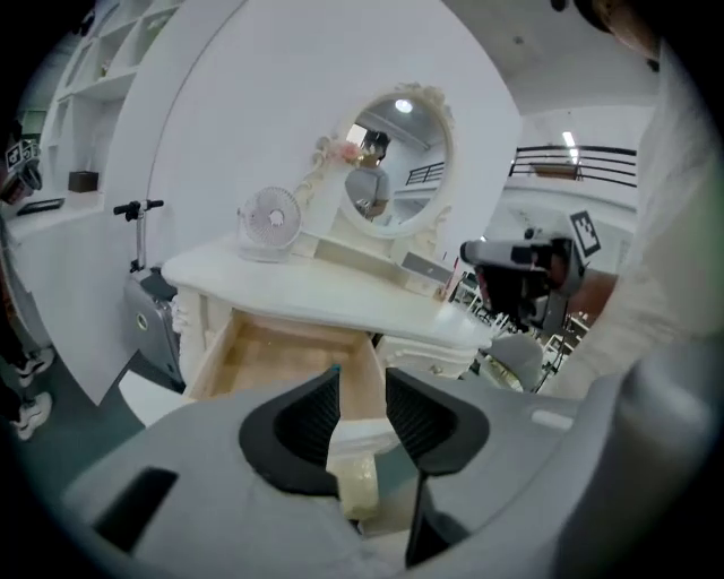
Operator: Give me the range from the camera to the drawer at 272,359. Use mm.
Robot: roughly 338 mm
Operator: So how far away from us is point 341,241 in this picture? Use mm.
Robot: roughly 569 mm
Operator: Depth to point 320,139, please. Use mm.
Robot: roughly 494 mm
